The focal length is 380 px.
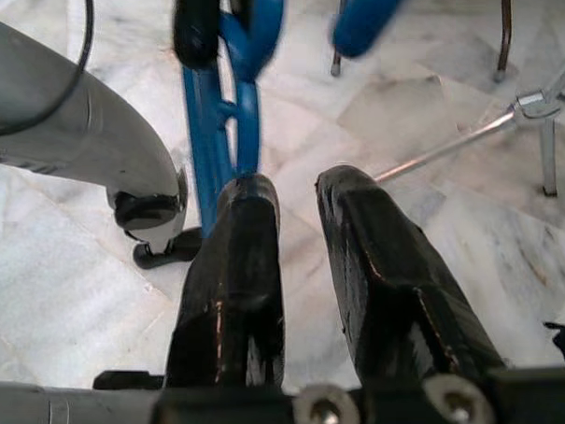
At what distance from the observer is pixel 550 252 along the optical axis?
0.892m

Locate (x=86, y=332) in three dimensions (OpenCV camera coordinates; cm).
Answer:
(-41.1, 25.1, 78.4)

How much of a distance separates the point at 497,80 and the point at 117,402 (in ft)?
3.953

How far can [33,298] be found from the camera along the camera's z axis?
0.810 metres

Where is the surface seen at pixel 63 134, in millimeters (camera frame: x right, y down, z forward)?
(-169, -60, 286)

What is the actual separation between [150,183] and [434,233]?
0.701 metres

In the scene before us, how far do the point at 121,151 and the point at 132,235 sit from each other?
22.5cm

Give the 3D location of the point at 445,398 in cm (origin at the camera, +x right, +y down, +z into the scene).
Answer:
(2.5, 2.9, 5.9)

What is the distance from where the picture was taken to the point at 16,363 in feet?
2.511

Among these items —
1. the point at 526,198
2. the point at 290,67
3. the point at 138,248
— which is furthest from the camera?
the point at 290,67

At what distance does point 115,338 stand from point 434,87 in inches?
40.60

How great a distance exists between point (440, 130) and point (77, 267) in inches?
37.80

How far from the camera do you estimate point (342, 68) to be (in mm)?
1078

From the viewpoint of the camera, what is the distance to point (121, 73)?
1.060 m

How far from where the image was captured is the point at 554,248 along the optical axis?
2.941 feet

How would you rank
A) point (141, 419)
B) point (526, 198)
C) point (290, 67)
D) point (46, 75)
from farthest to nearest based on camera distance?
point (290, 67) > point (526, 198) > point (141, 419) > point (46, 75)

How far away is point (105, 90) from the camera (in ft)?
1.043

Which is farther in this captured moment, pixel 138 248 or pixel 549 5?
pixel 549 5

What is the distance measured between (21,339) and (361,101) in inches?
38.95

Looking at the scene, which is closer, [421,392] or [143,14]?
[421,392]

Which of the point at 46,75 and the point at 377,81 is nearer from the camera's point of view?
the point at 46,75

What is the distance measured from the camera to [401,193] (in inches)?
36.79

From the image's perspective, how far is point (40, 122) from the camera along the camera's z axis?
10.41 inches
